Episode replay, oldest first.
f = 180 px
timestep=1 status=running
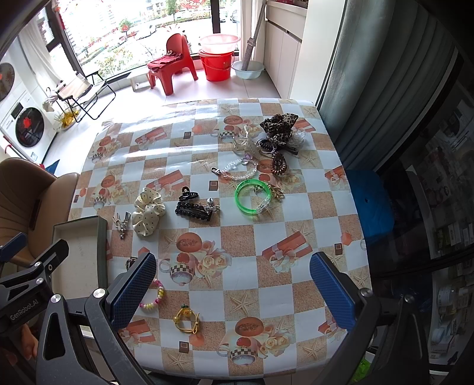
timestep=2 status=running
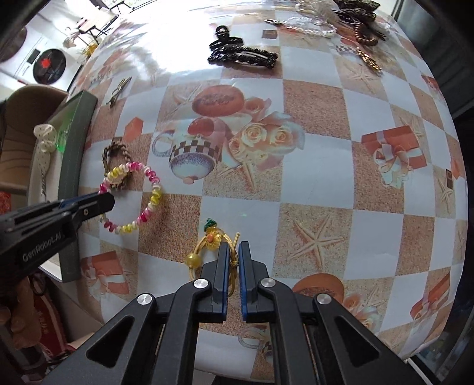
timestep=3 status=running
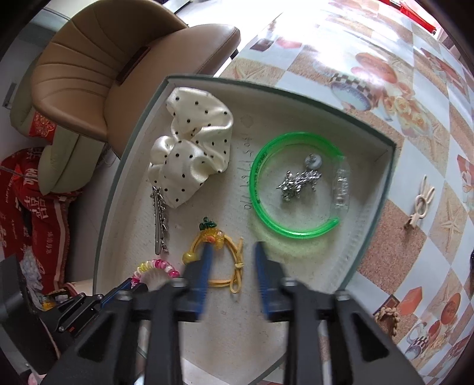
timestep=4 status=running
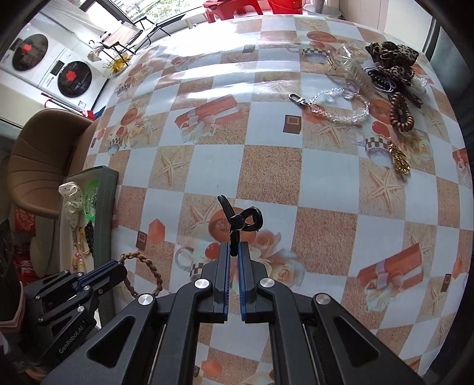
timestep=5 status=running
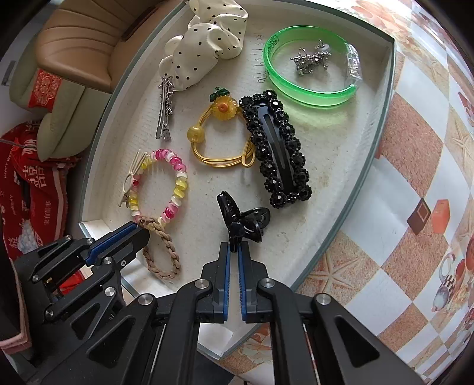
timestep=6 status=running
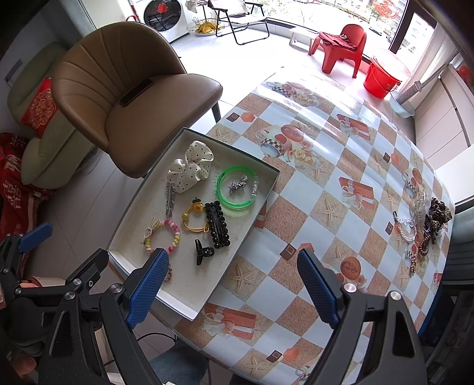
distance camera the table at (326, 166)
~33.7cm
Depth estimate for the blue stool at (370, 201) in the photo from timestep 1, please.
~53.3cm
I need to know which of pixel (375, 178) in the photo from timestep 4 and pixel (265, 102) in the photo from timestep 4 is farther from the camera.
pixel (265, 102) in the photo from timestep 4
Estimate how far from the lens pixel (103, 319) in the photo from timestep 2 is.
~16.7cm
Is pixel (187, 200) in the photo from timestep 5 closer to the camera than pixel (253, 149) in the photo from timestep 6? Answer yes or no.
yes
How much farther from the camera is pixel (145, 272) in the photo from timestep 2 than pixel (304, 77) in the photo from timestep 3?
2.7cm
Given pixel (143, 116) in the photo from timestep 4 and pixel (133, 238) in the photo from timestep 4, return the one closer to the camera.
pixel (133, 238) in the photo from timestep 4
